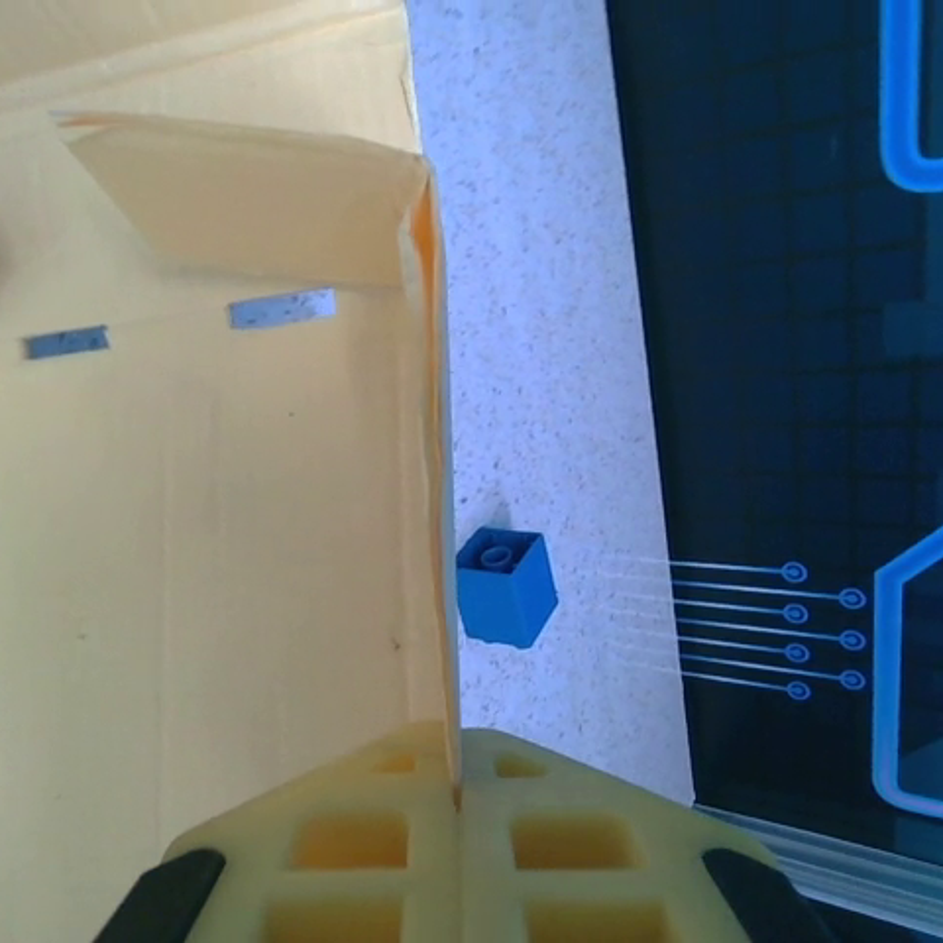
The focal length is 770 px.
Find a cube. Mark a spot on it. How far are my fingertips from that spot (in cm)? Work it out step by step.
Where the fingertips would meet: pixel (460, 765), depth ≈ 9.3 cm
Cube: pixel (505, 586), depth ≈ 31.1 cm
Ahead = object depth - fingertip depth = 31.1 - 9.3 = 21.8 cm
Right of the fingertips ≈ 2.2 cm
Down from the fingertips ≈ 0.9 cm
Distance = √(ahead² + right² + down²) = √(21.8² + 2.2² + 0.9²) = 21.9 cm
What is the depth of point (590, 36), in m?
0.43
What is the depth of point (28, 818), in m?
0.16
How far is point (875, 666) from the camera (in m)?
0.57
